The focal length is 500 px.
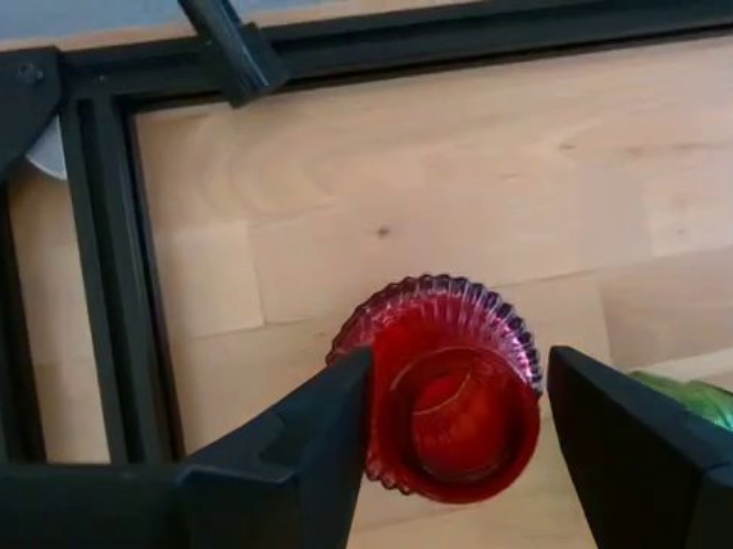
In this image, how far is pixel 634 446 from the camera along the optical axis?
0.223 ft

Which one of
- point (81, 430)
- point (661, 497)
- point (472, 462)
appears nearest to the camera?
point (661, 497)

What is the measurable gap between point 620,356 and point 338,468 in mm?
184

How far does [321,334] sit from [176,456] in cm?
7.7

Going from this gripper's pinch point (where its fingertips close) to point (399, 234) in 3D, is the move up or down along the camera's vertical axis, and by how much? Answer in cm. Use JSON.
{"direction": "up", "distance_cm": 3.8}

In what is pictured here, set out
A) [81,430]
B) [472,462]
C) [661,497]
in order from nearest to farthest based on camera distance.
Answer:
[661,497] < [472,462] < [81,430]

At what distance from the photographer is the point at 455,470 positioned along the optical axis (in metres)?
0.11

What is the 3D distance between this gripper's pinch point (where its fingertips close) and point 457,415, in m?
0.01

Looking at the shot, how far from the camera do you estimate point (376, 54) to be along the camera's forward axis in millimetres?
216

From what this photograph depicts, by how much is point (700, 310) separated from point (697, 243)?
31mm

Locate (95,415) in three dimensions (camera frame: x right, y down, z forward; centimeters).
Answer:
(-11.0, 5.8, 21.2)

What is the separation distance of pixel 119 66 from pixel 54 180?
0.179ft

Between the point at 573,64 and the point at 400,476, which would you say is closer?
the point at 400,476

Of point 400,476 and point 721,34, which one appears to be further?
point 721,34

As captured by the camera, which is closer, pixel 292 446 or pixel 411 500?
pixel 292 446

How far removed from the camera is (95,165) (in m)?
0.21

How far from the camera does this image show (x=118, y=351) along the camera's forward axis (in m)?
0.20

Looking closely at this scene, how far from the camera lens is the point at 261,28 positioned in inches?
8.36

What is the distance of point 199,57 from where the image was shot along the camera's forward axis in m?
0.20

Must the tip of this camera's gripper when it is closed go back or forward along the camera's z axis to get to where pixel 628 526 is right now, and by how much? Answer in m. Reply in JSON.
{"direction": "back", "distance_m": 0.038}

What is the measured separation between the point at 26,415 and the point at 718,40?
1.138 feet

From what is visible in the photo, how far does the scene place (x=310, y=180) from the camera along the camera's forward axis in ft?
0.73

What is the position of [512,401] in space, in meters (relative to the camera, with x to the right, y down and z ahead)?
(0.032, 0.028, 0.106)

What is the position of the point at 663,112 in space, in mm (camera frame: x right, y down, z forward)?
(139, -76, 219)

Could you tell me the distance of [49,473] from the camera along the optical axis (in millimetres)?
37

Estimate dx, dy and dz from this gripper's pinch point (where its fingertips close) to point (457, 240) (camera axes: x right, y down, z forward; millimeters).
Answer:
(20, -35, 111)
